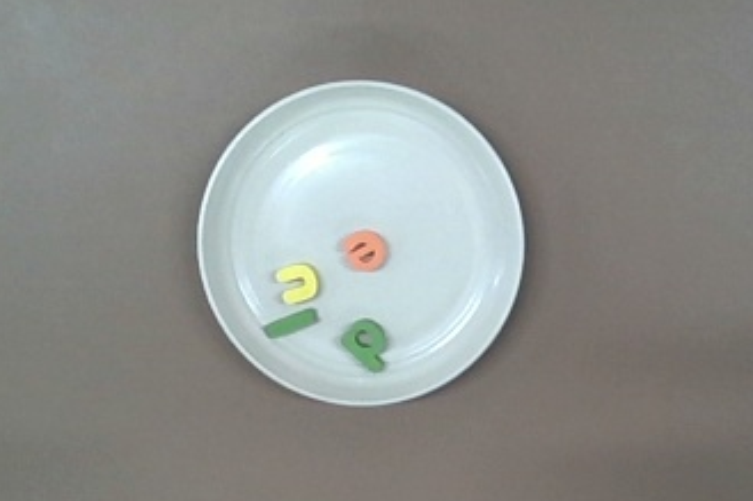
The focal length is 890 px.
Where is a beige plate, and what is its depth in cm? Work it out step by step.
Pixel: (362, 154)
Endpoints: (197, 243), (525, 243)
Size in pixels = 525 - 197 = 328 px
True size ≈ 19.9 cm
Distance from the camera = focal length · true size / size in pixels = 890 · 19.9 / 328 = 54.0 cm
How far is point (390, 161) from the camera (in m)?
0.549
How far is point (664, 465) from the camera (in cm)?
59.0
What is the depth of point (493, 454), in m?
0.590
